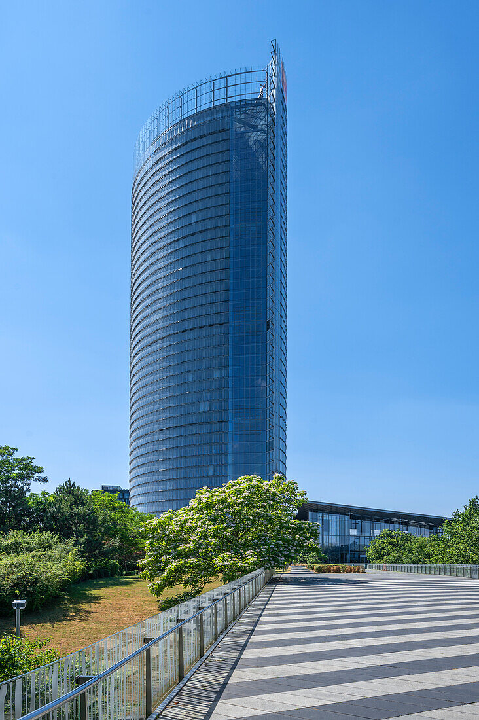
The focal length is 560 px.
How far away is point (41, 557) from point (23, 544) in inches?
136

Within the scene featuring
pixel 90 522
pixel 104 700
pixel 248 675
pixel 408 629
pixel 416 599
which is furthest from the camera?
pixel 90 522

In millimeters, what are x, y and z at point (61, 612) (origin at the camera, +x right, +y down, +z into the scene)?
(-10570, 14992, 33062)

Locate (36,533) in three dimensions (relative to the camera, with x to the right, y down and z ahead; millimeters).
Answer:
(-15807, 13509, 43531)

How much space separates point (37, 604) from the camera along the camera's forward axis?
3322cm

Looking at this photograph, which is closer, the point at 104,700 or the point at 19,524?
the point at 104,700

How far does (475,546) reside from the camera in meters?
43.8

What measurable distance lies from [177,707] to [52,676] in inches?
62.7

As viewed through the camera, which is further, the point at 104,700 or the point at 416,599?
the point at 416,599

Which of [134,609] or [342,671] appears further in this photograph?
[134,609]

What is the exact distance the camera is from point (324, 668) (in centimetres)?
859

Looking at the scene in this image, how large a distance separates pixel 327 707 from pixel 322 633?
18.2 feet

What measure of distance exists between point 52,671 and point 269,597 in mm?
14376

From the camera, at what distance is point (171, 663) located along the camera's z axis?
7.51 meters

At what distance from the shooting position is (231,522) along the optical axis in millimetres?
29172

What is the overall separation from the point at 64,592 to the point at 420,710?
119 feet

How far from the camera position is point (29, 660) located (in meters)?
12.2

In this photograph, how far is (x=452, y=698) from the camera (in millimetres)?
7016

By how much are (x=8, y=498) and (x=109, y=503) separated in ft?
56.0

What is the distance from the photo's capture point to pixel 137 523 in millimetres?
72812

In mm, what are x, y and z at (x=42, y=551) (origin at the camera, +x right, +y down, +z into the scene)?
(-13717, 13352, 38906)

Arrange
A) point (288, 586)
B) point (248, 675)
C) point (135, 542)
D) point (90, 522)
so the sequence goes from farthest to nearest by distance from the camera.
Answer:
1. point (135, 542)
2. point (90, 522)
3. point (288, 586)
4. point (248, 675)

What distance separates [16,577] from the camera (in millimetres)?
31938
